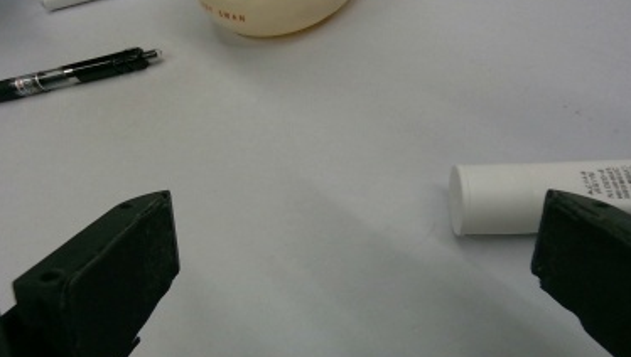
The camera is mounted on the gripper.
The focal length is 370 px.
Q1. What's the depth to point (118, 218)?
A1. From the viewpoint of this photo, point (118, 218) is 7.5cm away.

Q2. In terms of distance from the camera, does point (206, 93) exceed point (253, 317)? Reply YES or NO.
A2. YES

Q3. Is point (248, 300) further back in the scene than point (255, 169)? Reply YES or NO.
A3. NO

